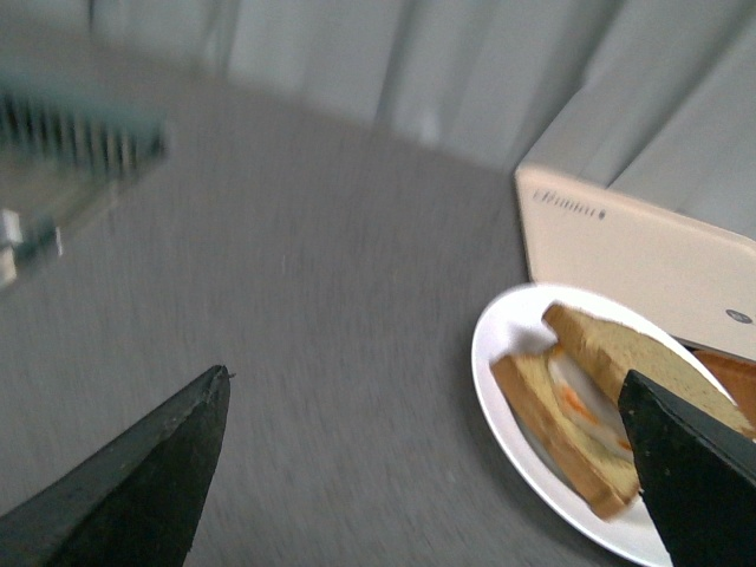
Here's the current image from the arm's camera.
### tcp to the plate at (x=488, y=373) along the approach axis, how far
About 0.180 metres, forward only.

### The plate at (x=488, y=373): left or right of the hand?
The answer is right.

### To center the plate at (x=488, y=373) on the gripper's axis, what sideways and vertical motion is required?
You'd move 0.068 metres right and 0.150 metres down.

